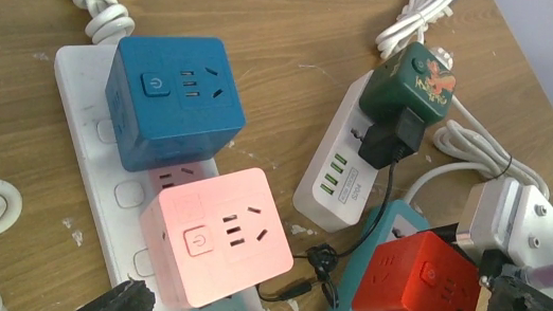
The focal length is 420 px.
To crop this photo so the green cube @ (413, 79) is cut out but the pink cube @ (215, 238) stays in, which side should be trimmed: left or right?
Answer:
right
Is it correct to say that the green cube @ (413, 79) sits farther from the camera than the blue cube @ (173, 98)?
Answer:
yes
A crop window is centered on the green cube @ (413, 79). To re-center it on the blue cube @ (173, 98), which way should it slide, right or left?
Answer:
left
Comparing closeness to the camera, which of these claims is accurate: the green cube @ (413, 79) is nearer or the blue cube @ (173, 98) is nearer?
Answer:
the blue cube is nearer
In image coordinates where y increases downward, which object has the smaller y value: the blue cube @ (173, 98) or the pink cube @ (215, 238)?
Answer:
the blue cube
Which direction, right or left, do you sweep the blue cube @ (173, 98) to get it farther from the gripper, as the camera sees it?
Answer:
left
